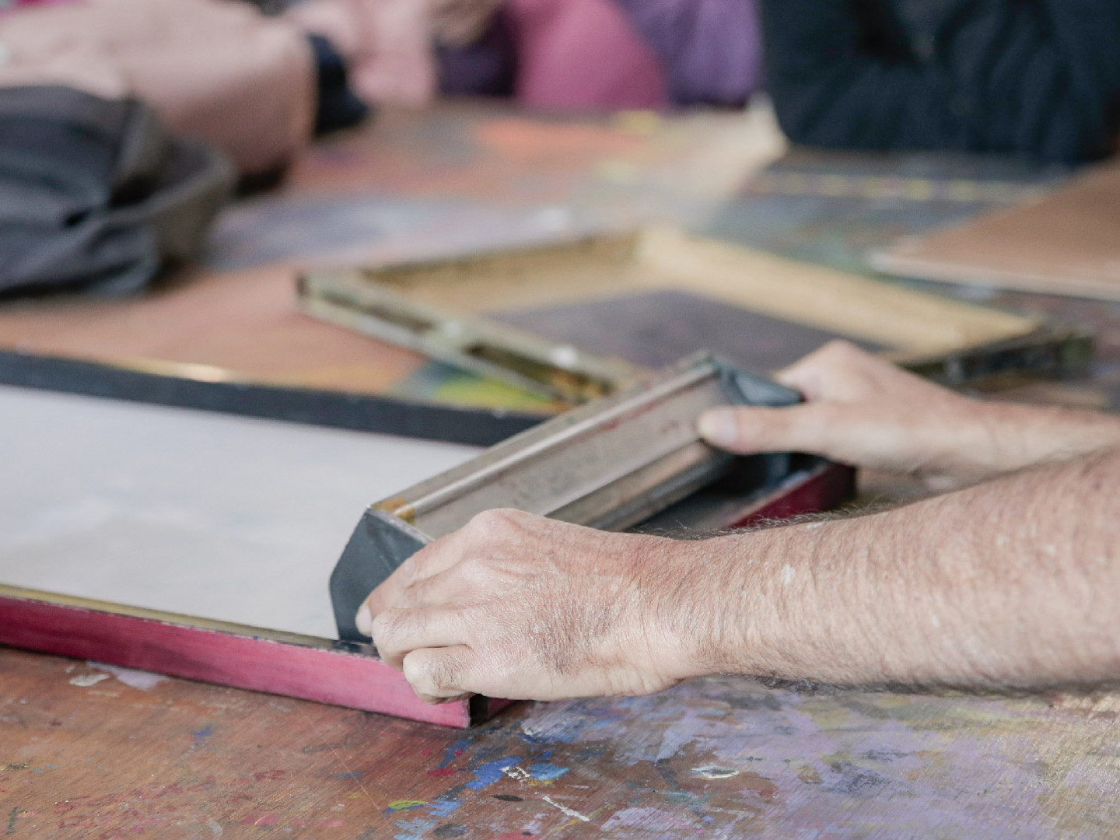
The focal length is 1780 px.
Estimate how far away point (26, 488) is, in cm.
80.4
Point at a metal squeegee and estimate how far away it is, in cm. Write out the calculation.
Pixel: (563, 473)
Opposite edges: (330, 578), (796, 392)
Size in the image = √((796 - 330)² + (578 - 392)²) = 502 px
Real size ≈ 19.6 cm
Distance from the camera = focal length × real size / size in the image = 1780 × 19.6 / 502 = 69.5 cm
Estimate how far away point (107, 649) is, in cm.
66.9
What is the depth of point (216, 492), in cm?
79.2
